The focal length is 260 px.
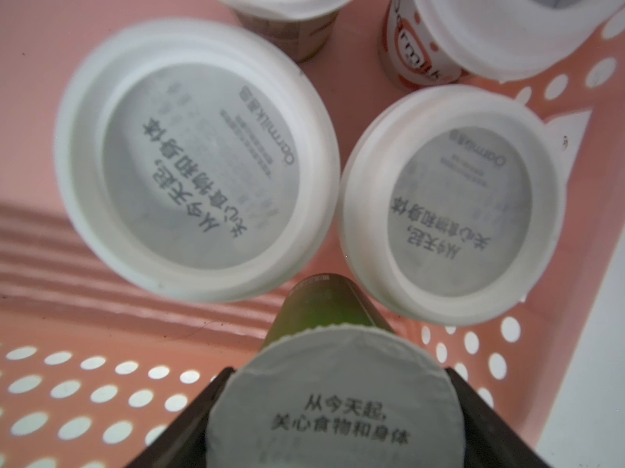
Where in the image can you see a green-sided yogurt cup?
[333, 405]

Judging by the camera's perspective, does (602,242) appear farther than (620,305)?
No

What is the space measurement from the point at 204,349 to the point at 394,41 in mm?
180

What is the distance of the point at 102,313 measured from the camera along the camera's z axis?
152mm

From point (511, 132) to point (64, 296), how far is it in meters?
0.213

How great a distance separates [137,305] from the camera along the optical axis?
0.153m

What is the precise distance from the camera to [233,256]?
7.5 centimetres

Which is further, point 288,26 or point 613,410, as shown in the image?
point 613,410

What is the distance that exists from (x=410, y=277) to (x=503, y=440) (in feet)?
0.138

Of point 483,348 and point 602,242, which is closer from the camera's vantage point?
point 602,242

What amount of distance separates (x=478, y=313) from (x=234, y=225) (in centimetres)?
8.1

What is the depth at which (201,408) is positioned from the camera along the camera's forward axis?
78mm

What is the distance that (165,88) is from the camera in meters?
0.067

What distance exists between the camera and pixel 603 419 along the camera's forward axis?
198 millimetres

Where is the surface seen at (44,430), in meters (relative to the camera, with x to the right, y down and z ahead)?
(-0.096, 0.066, 0.102)

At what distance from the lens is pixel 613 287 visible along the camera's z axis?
0.579 ft

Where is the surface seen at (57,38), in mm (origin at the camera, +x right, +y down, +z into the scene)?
(-116, -84, 128)

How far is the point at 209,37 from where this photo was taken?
65 mm
